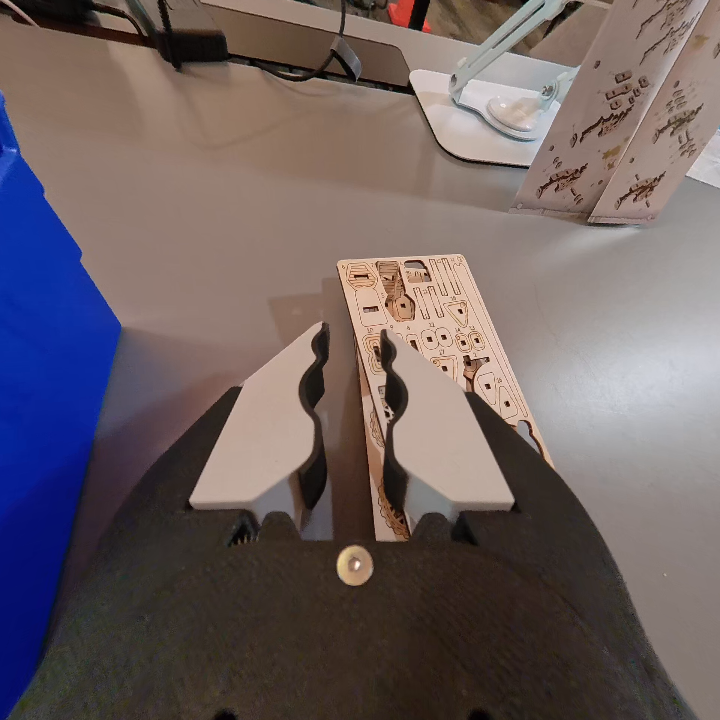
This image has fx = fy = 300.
Which is further off, the grey table near <234, 218> or the spot at <460, 518>? Answer in JSON. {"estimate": "grey table near <234, 218>"}
Range to the spot at <653, 192>, in cm? Answer in JSON. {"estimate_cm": 29.9}
Quick one: the spot at <549, 358> or the blue bin near <47, 331>, which is farther out from the camera? Answer in JSON. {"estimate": "spot at <549, 358>"}
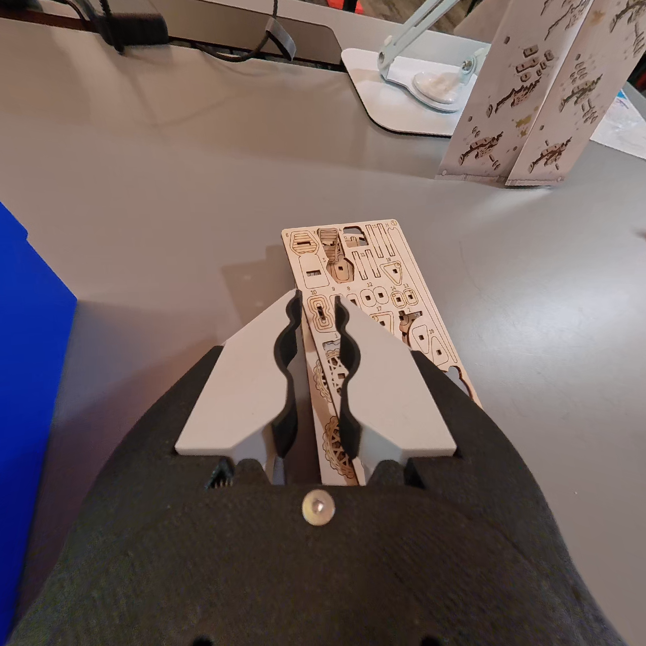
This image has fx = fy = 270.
Which is further off, the spot at <537, 401> or the blue bin near <28, 350>? Answer in JSON. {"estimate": "spot at <537, 401>"}
Range to the spot at <277, 85>, in cm? Answer in JSON. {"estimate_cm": 29.2}
Quick one: the spot at <86, 57> or the spot at <369, 589>, which is farther out from the camera? Answer in JSON. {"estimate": "spot at <86, 57>"}
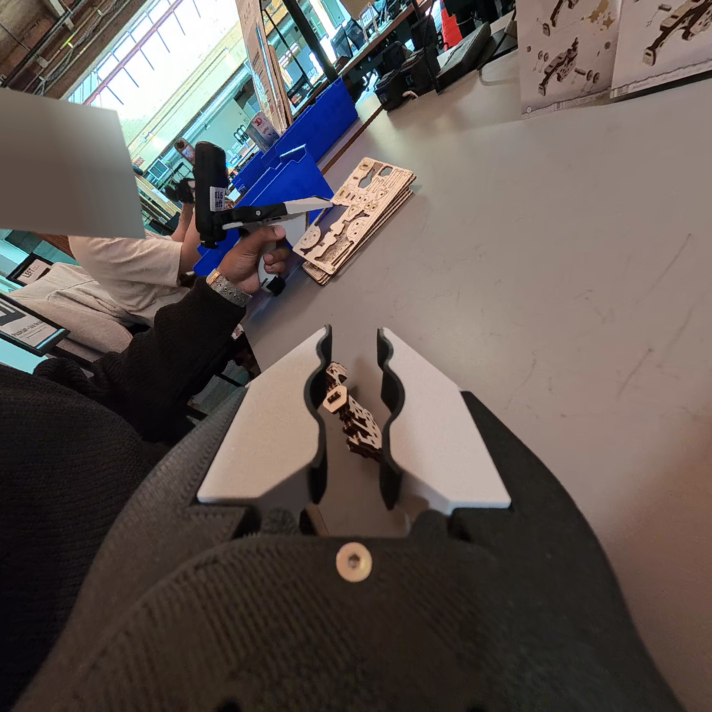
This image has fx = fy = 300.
Which is further off, the blue bin near <308, 127> or the spot at <150, 73>? Answer in JSON. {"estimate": "spot at <150, 73>"}
Range to the spot at <686, 435>, in cm? Answer in JSON. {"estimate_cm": 11.3}
Quick one: the spot at <514, 49> or the small dark wooden assembly near <352, 414>, which is farther out from the camera? Answer in JSON. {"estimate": "spot at <514, 49>"}
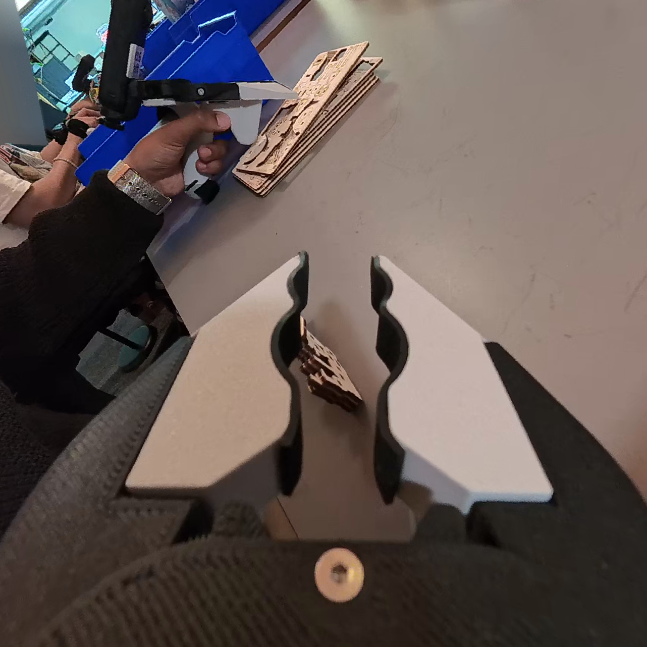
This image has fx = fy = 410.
Which is further off, the table near <591, 176> or the blue bin near <224, 35>? Answer in JSON. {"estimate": "blue bin"}
Range to the spot at <84, 438>, in cm? Answer in JSON. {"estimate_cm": 7.5}
Quick one: the spot at <105, 309> or the spot at <538, 596>, which is farther out from the camera? Answer in JSON. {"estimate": "spot at <105, 309>"}
